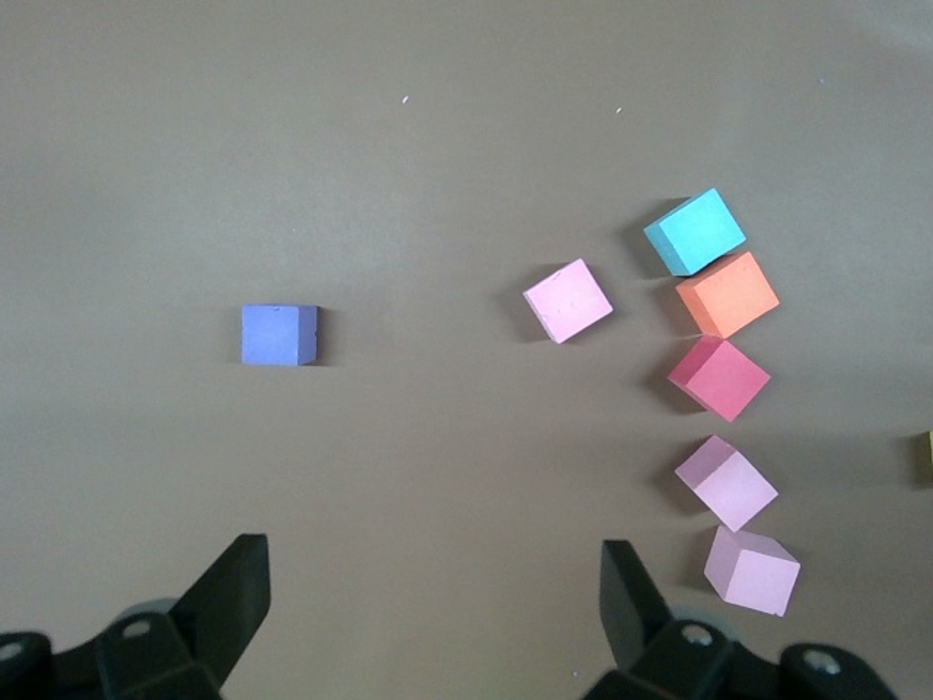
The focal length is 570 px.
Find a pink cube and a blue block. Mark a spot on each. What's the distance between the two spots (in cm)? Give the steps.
Pink cube: at (752, 572), depth ≈ 56.7 cm
Blue block: at (691, 236), depth ≈ 53.4 cm
Difference across the image ≈ 34.0 cm
Depth difference = 56.7 − 53.4 = 3.3 cm
Total distance = √(difference across the image² + depth difference²) = √(34.0² + 3.3²) = 34.2 cm
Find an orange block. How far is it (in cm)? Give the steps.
Location: (731, 292)
Edge pixels: (710, 265), (745, 324)
Span in pixels = √((745 − 710)² + (324 − 265)²) = 69 px
Real span ≈ 6.6 cm
Distance from the camera = focal length × real span ÷ span in pixels = 570 × 6.6 ÷ 69 = 54.5 cm
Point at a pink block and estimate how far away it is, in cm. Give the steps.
Location: (569, 302)
Edge pixels: (540, 319), (597, 284)
Span in pixels = √((597 − 540)² + (319 − 284)²) = 67 px
Real span ≈ 6.4 cm
Distance from the camera = focal length × real span ÷ span in pixels = 570 × 6.4 ÷ 67 = 54.4 cm
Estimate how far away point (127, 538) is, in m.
0.659
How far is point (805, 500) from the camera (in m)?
0.617
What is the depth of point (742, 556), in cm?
56.6
